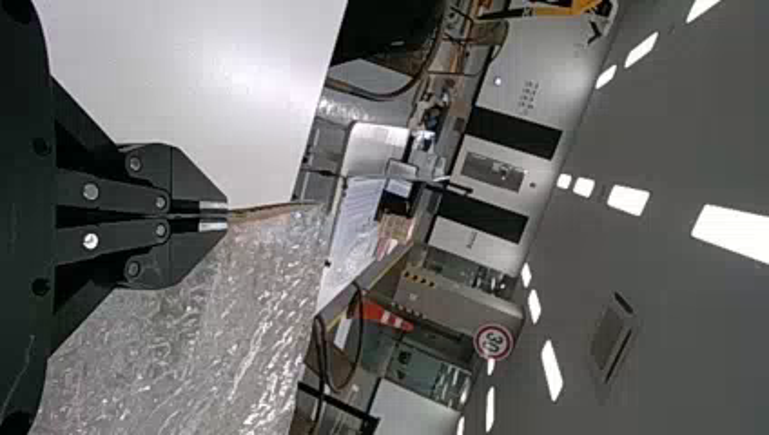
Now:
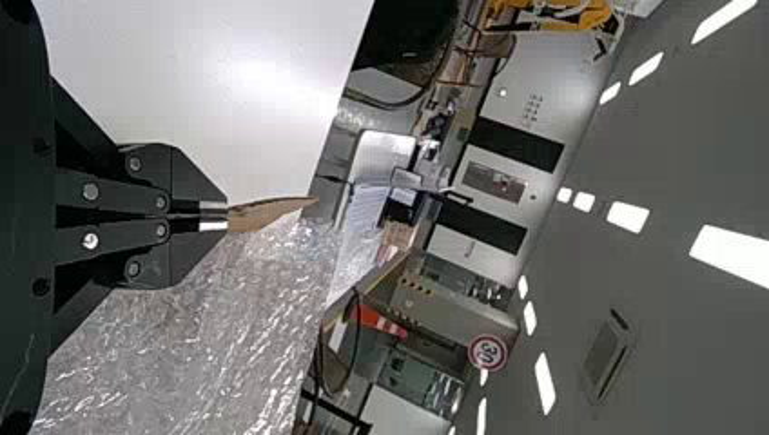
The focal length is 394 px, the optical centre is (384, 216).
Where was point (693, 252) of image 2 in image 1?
[695, 232]
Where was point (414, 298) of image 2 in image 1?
[418, 291]
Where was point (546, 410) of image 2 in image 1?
[554, 396]
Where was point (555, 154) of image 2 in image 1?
[554, 141]
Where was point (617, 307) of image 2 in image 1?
[621, 291]
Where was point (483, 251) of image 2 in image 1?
[485, 241]
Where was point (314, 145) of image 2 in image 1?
[301, 140]
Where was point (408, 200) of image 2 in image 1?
[405, 192]
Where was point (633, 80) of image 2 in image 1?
[629, 62]
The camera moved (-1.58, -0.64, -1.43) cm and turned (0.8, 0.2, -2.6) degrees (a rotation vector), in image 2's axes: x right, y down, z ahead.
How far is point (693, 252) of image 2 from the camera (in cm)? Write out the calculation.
In image 1: (695, 232)
Lens distortion: small
With the camera's turn undone = (695, 232) rotated by (-0.8, -0.2, 2.6) degrees = (692, 251)
Parallax in x = 692 - 693 = -1 px, too small to triangulate
Depth by eye ≈ 301.9 cm
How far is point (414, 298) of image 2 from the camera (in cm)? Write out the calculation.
In image 1: (418, 291)
Lens distortion: small
With the camera's turn undone = (418, 291) rotated by (-0.8, -0.2, 2.6) degrees = (413, 298)
Parallax in x = 413 - 414 = -1 px, too small to triangulate
Depth by eye ≈ 822.7 cm
